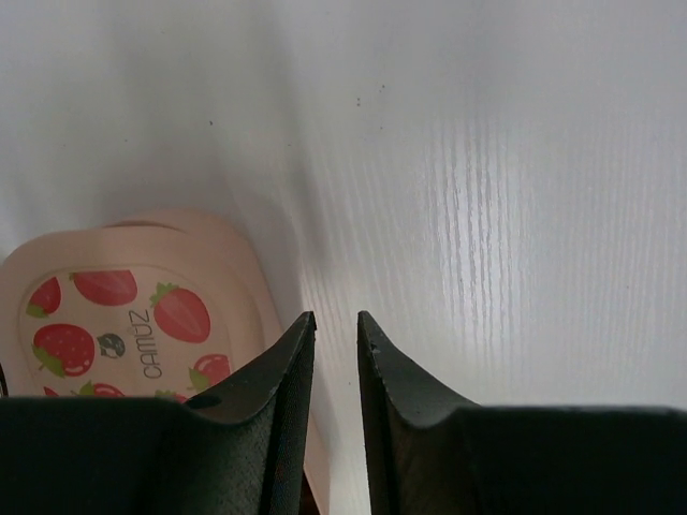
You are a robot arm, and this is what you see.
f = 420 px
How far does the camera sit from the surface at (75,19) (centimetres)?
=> It's roughly 17cm from the lens.
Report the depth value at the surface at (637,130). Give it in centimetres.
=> 18cm or so.
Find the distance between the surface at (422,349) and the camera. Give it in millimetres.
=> It's about 211mm away.
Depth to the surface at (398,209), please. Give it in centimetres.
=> About 19cm.
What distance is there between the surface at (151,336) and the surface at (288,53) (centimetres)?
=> I'd say 12cm.
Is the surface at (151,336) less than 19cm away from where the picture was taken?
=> yes
